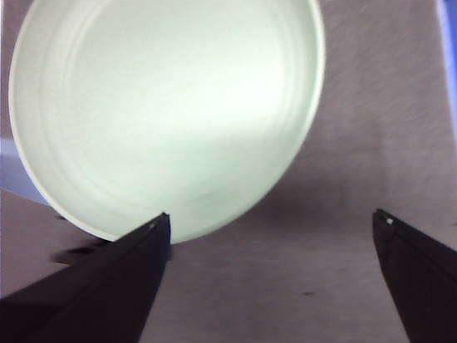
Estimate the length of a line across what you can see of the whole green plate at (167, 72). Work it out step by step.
Real size ~ 20.8 cm
Edges: (9, 95), (319, 95)
Size in pixels = 319 - 9 = 310 px
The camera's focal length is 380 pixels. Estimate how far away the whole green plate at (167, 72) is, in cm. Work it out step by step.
Depth = focal length * real size / size in pixels = 380 * 20.8 / 310 = 25.5 cm
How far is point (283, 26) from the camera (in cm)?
24.1
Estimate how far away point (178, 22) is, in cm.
25.5
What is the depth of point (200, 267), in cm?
44.6
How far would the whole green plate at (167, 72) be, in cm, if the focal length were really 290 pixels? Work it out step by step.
Depth = focal length * real size / size in pixels = 290 * 20.8 / 310 = 19.5 cm
